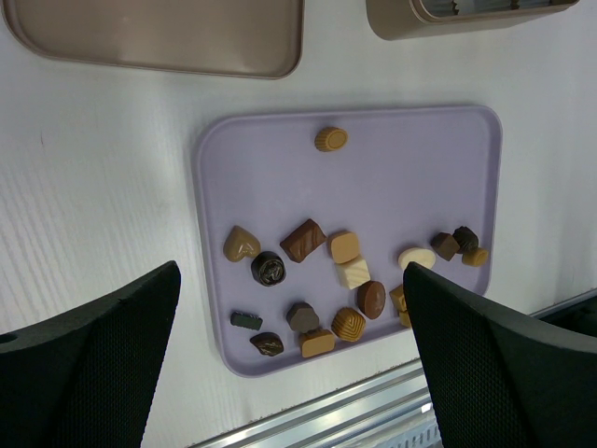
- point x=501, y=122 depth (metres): 0.382
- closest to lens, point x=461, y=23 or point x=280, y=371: point x=461, y=23
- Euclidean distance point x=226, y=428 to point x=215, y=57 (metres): 0.314
